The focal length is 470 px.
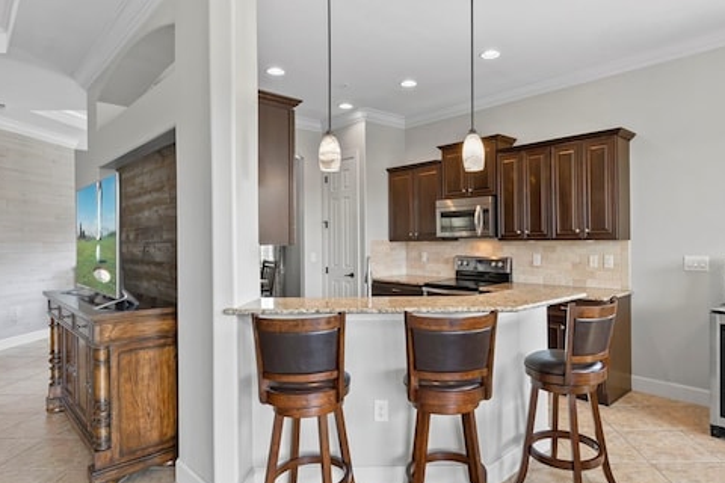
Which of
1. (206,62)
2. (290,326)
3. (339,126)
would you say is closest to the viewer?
(290,326)

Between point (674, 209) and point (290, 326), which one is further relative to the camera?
point (674, 209)

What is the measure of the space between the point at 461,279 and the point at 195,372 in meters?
3.32

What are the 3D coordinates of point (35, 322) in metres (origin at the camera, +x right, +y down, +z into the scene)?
(-4.38, 1.10, 6.82)

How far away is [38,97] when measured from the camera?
5408 millimetres

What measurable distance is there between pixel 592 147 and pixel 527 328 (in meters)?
2.09

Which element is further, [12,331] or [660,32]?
[12,331]

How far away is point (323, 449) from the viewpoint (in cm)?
218

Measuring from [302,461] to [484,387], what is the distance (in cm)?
100

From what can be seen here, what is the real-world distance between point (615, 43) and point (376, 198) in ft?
10.4

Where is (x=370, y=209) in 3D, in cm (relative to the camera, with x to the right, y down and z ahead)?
(12, -41, 600)

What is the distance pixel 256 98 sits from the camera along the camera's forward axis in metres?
2.69

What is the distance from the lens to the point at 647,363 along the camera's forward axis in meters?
3.99

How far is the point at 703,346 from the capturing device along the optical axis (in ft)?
12.0

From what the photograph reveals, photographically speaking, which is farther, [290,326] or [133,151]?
[133,151]

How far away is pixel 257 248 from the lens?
2.66m

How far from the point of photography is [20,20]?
3.63 metres

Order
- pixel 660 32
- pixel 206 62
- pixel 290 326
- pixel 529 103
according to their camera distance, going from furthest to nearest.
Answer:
pixel 529 103
pixel 660 32
pixel 206 62
pixel 290 326

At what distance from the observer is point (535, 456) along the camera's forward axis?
246 cm

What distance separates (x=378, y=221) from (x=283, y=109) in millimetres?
3025

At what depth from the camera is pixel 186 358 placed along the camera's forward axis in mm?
2721

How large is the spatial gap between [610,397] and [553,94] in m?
2.95

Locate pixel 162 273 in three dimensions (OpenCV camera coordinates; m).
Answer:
(-1.43, 0.24, 3.56)
